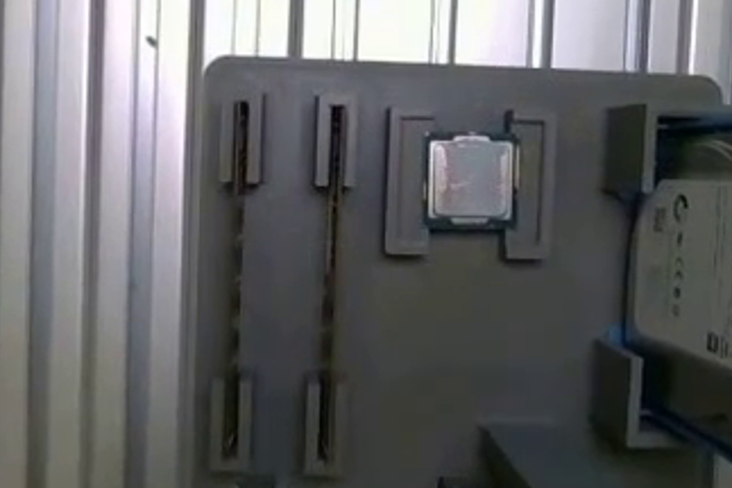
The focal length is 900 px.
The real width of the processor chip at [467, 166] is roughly 3 cm.
